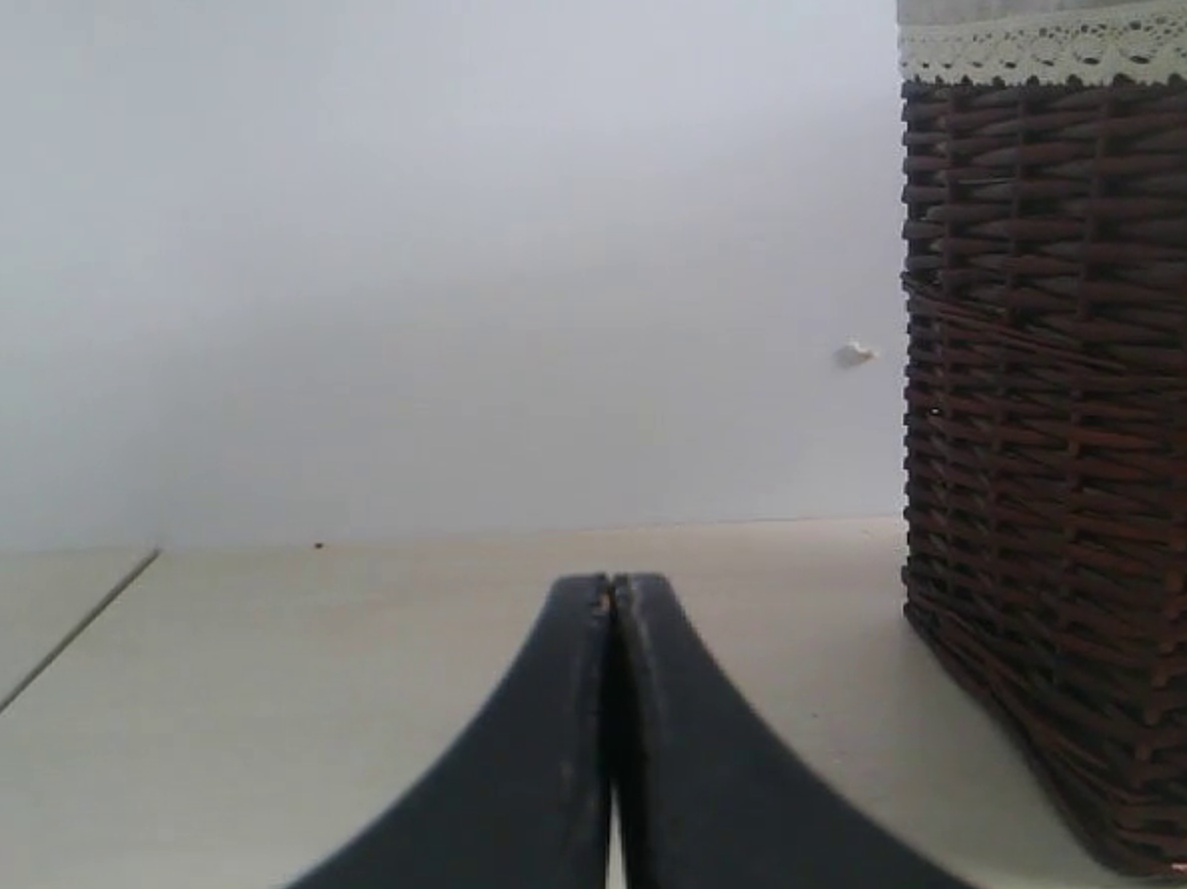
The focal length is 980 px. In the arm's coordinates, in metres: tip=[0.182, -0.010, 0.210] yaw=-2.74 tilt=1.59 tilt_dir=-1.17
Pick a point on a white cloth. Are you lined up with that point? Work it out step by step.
White cloth: pixel (1012, 18)
Spot straight below the gripper: below the picture
Error right in the picture ≈ 0.158 m
Error up in the picture ≈ 0.306 m
Picture right, in the arm's axes = (cos(yaw), sin(yaw)) = (cos(-2.74), sin(-2.74)) = (-0.920, -0.391)
Picture up, in the arm's axes = (-sin(yaw), cos(yaw)) = (0.391, -0.920)
Move = error right · picture right + error up · picture up = 0.158 · (-0.920, -0.391) + 0.306 · (0.391, -0.920) = (-0.026, -0.343) m
Goal = tip + move = (0.182, -0.010) + (-0.026, -0.343) = (0.156, -0.353) m
Length of the move = √((-0.026)² + (-0.343)²) = 0.344 m
Lined up (within 0.02 m)? 0.344 ≥ 0.02, so no
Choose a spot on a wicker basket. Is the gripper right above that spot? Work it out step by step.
Wicker basket: pixel (1074, 278)
Spot straight below the gripper: below the picture
Error right in the picture ≈ 0.172 m
Error up in the picture ≈ 0.260 m
Picture right, in the arm's axes = (cos(yaw), sin(yaw)) = (cos(-2.74), sin(-2.74)) = (-0.920, -0.391)
Picture up, in the arm's axes = (-sin(yaw), cos(yaw)) = (0.391, -0.920)
Move = error right · picture right + error up · picture up = 0.172 · (-0.920, -0.391) + 0.260 · (0.391, -0.920) = (-0.057, -0.306) m
Goal = tip + move = (0.182, -0.010) + (-0.057, -0.306) = (0.125, -0.316) m
Length of the move = √((-0.057)² + (-0.306)²) = 0.311 m
Lined up (within 0.02 m)? 0.311 ≥ 0.02, so no
